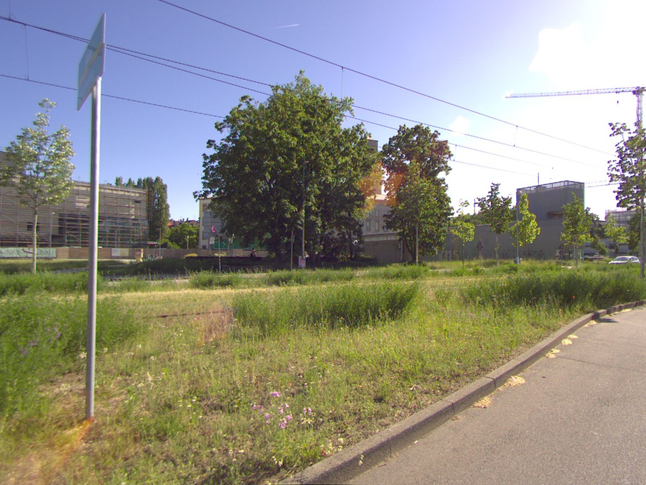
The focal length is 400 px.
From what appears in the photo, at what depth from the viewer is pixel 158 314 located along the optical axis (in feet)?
25.5

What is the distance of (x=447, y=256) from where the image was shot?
55.4 metres

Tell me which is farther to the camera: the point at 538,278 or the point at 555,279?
the point at 538,278

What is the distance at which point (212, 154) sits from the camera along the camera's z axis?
102 ft

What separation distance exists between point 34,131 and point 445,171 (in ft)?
137

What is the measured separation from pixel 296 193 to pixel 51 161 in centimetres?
2668

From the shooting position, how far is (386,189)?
49.6 metres

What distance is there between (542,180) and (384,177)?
3713 cm

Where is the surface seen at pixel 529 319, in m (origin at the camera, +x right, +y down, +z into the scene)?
(3.97, 1.43, 7.70)

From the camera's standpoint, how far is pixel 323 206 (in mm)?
39977

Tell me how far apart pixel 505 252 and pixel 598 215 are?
1841 centimetres

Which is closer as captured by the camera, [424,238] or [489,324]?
[489,324]

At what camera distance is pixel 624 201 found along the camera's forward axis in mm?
14270

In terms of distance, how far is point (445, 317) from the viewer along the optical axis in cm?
750

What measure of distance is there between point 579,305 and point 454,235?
48.0 meters

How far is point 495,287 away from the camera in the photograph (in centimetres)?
1013

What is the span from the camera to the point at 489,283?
400 inches

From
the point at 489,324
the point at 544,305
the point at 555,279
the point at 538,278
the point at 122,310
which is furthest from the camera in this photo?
the point at 538,278

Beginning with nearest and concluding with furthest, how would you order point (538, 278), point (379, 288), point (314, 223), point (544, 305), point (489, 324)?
point (489, 324) < point (379, 288) < point (544, 305) < point (538, 278) < point (314, 223)

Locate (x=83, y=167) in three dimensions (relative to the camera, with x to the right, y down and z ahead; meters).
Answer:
(-1.88, -0.57, 3.10)

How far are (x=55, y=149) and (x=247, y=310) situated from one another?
10.8 metres

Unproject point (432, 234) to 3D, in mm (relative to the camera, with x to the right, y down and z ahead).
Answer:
(12187, -863, 44524)

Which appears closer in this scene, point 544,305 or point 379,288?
point 379,288
